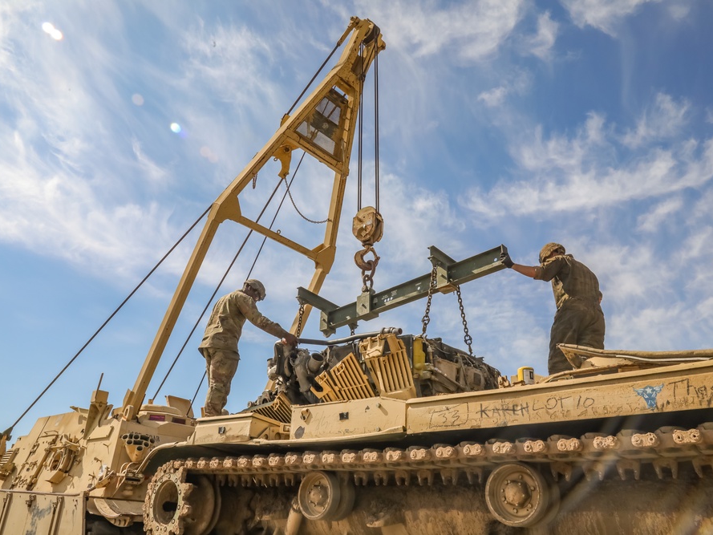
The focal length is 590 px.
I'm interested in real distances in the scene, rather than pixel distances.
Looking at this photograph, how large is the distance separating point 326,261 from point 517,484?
9.04 metres

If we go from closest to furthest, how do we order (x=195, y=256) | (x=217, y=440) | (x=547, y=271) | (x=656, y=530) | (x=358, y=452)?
(x=656, y=530) → (x=358, y=452) → (x=217, y=440) → (x=547, y=271) → (x=195, y=256)

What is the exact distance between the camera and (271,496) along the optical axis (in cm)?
563

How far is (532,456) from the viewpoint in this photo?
386 cm

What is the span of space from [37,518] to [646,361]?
688 centimetres

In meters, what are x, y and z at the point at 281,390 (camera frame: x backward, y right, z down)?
(-7.23, -0.92, 1.49)

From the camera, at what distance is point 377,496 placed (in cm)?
495

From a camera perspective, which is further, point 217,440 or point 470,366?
point 470,366

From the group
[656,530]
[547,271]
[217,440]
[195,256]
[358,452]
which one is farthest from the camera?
[195,256]

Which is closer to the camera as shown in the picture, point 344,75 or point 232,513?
point 232,513

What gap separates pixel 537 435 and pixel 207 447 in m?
3.11

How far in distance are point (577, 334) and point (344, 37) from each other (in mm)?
8795

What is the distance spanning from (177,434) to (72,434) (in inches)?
58.2

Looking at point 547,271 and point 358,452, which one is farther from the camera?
point 547,271

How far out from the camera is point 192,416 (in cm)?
1011

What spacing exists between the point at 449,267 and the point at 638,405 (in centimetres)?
389

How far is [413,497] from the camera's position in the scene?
4.76 metres

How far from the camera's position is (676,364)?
3748 millimetres

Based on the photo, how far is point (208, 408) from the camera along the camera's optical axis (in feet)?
25.3

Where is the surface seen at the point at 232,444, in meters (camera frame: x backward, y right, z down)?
(-5.32, -1.11, 1.59)

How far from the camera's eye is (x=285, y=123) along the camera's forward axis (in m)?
11.9

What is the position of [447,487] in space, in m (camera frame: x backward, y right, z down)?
(-4.64, 0.71, 1.71)

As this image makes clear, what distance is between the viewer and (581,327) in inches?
244
